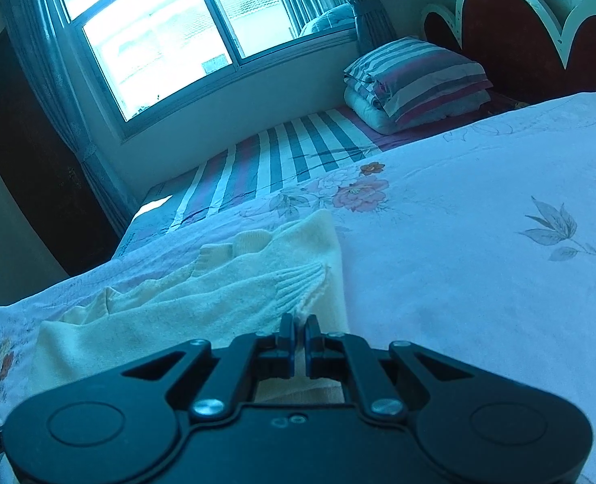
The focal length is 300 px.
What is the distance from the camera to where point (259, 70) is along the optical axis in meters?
1.519

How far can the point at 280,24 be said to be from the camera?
7.859 ft

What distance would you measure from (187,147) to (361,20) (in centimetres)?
128.1

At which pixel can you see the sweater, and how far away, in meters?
(210,299), 0.227 meters

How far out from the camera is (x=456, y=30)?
3.555ft

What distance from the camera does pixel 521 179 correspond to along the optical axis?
0.722ft

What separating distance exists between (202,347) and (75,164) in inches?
86.60

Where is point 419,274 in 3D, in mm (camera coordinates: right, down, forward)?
(83, 22, 193)

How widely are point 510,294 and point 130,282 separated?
376mm

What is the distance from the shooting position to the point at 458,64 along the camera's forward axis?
35.36 inches

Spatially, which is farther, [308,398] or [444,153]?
[444,153]

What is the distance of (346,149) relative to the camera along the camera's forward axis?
111.1 centimetres

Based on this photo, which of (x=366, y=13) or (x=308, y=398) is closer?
(x=308, y=398)

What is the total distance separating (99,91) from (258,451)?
2131 millimetres

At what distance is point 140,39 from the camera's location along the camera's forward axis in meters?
1.371

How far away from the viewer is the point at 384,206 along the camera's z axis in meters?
0.265

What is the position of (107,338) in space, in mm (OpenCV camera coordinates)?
(-165, 82, 213)

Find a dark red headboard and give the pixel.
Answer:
[529, 43]

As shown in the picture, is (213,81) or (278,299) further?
(213,81)
